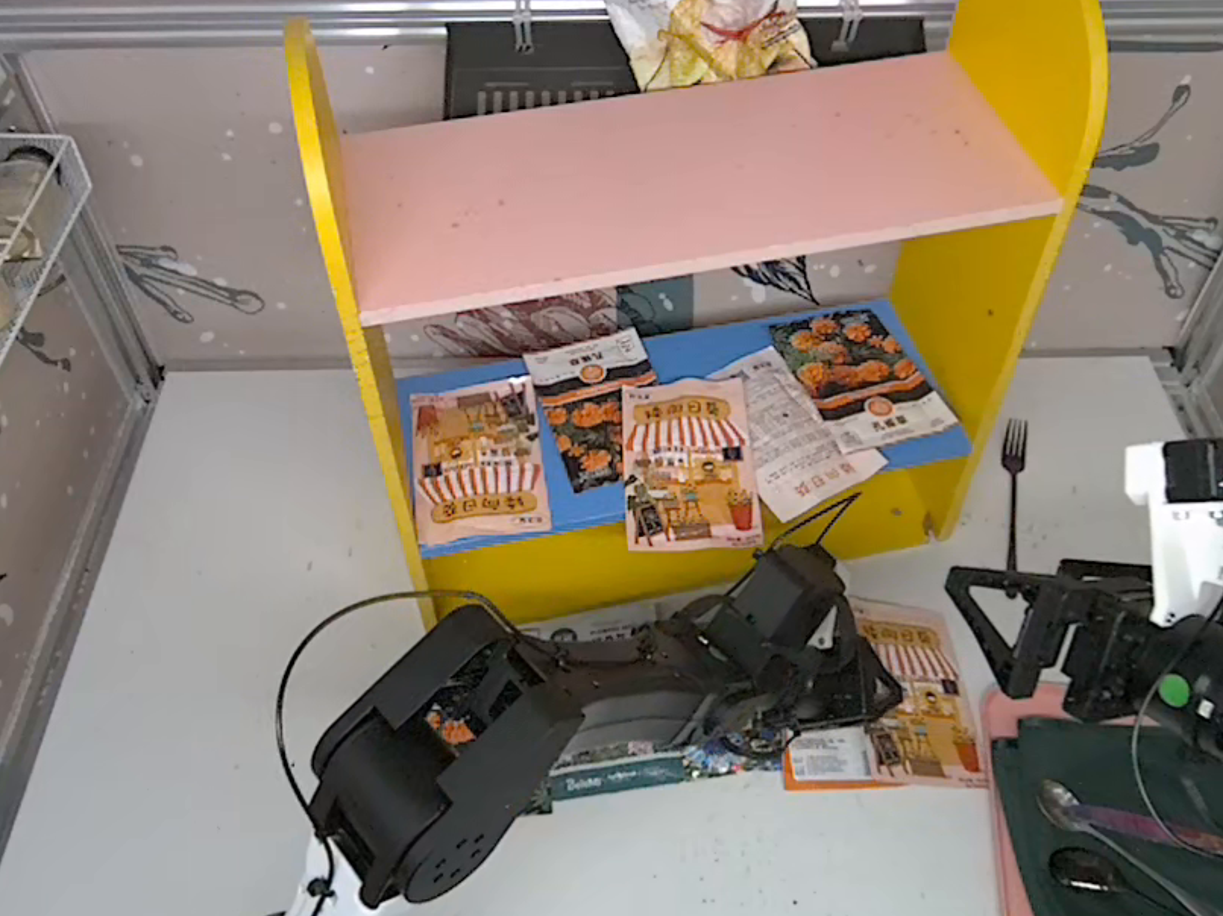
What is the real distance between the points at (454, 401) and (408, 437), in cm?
5.7
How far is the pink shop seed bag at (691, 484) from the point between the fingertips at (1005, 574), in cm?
34.6
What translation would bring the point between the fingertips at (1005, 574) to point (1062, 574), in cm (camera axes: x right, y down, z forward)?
4.2, 0.2, 2.1
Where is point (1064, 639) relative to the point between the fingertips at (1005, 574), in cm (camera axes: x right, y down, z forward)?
-0.2, 2.3, -8.8
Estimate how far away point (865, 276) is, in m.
1.223
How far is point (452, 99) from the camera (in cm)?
94.6
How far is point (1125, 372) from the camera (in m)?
1.238
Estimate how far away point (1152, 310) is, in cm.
124.1
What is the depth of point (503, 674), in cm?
59.2
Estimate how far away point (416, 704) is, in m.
0.566
